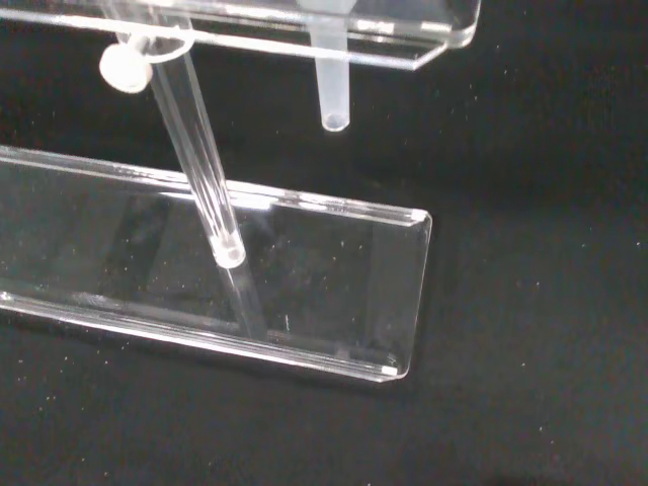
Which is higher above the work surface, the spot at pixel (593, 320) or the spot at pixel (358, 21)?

spot at pixel (358, 21)

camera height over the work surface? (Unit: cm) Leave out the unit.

27.4

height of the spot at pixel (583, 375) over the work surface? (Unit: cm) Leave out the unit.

0.0

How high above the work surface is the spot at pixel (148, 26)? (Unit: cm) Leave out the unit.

17.7

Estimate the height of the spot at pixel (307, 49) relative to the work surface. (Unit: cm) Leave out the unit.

17.7

